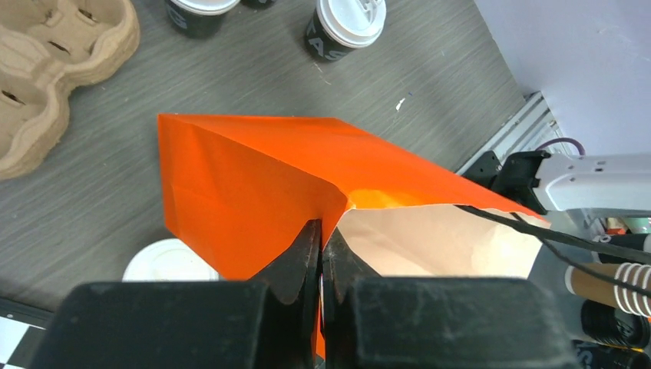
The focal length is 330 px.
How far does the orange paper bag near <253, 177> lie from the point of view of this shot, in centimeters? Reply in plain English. I'd estimate 18.9 cm.
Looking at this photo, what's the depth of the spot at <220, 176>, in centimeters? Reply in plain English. 22.2 cm, roughly.
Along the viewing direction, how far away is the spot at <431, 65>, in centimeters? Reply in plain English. 57.5 cm or so.
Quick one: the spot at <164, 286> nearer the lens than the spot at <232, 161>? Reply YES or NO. YES
